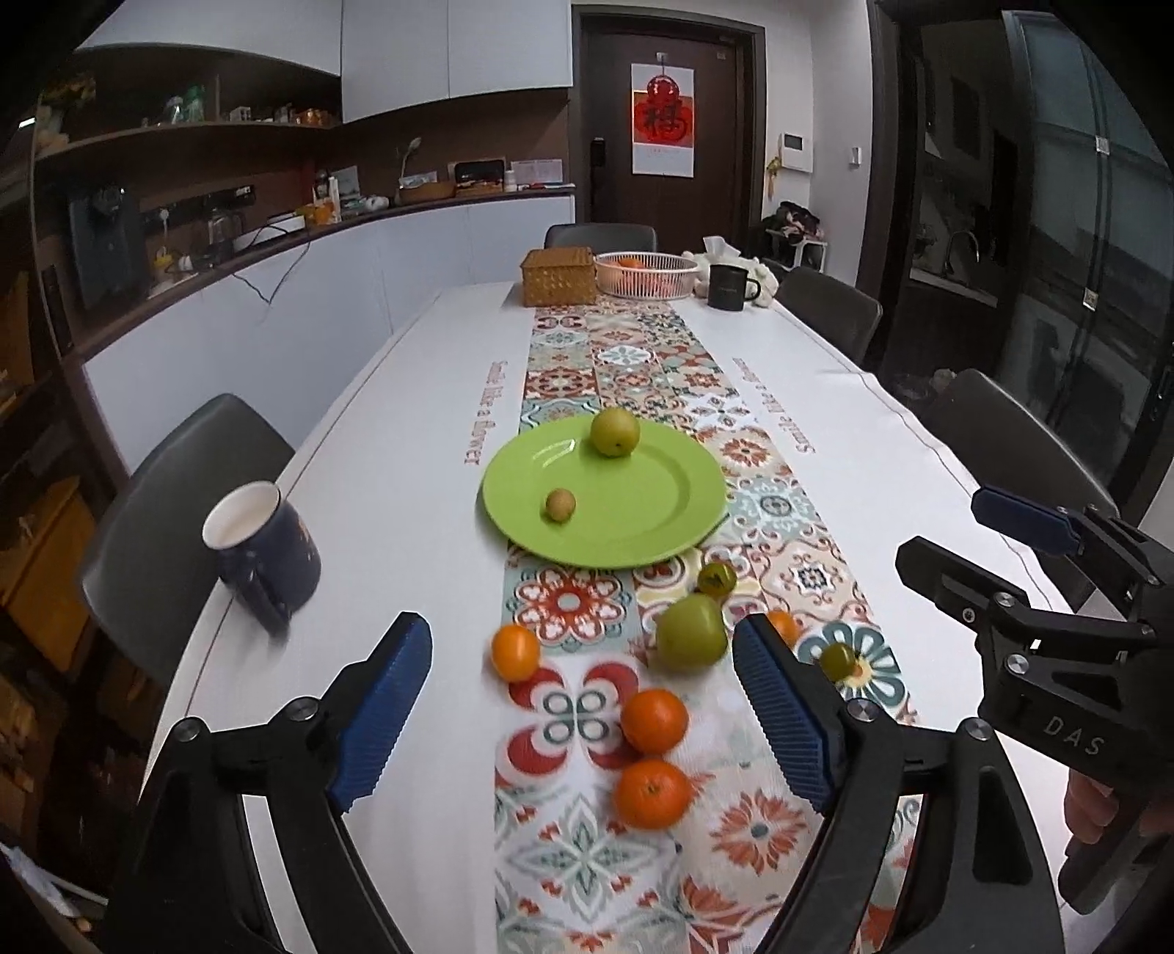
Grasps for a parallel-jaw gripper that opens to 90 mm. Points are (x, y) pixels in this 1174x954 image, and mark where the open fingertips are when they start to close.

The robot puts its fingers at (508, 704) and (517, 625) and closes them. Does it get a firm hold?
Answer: Yes

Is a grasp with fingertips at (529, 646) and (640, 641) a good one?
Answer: No

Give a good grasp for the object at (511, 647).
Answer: [[480, 671], [556, 653]]

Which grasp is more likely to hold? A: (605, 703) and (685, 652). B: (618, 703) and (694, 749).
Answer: B

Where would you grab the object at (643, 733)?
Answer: [[603, 718], [698, 745]]

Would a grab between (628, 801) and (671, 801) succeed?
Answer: No

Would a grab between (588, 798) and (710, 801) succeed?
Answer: Yes

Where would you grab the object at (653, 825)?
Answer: [[601, 776], [699, 823]]

